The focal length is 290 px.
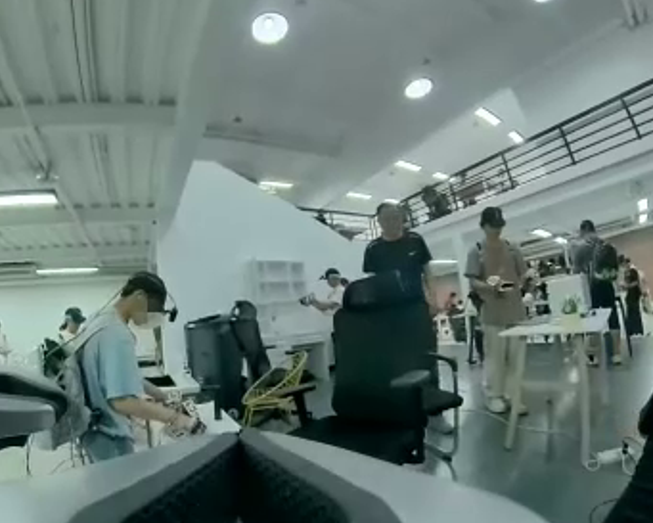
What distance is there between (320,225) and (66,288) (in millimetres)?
4735

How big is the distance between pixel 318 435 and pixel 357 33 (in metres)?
5.73

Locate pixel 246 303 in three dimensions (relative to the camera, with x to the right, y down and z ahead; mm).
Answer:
(-641, 341, 2265)

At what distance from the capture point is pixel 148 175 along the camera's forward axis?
99.43 inches

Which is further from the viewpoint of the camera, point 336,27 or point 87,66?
point 336,27

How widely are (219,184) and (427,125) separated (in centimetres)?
525.8

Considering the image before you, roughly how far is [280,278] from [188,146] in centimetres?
262.2

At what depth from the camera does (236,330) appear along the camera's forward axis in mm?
2305

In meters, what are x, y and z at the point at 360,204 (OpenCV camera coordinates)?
(1.076, -1.747, 9.081)

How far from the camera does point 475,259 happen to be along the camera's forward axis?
2.50 meters

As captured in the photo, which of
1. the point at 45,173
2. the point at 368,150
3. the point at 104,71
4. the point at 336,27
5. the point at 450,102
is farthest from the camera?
the point at 368,150

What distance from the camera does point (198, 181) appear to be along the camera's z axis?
3820 millimetres

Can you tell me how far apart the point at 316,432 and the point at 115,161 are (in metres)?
2.72

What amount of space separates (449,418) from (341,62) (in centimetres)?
574.6

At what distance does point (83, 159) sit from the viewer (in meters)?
1.93

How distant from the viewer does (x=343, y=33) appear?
442.4 cm

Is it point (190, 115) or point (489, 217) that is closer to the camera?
point (190, 115)

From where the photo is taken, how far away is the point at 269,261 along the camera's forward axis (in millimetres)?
4222

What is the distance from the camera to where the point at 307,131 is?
22.740ft

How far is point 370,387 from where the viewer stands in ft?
4.32

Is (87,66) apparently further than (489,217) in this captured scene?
No

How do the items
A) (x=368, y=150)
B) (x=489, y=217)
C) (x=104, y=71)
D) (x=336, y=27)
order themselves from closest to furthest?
(x=104, y=71)
(x=489, y=217)
(x=336, y=27)
(x=368, y=150)

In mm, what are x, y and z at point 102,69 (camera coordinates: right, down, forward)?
(-1267, -1246, 1265)
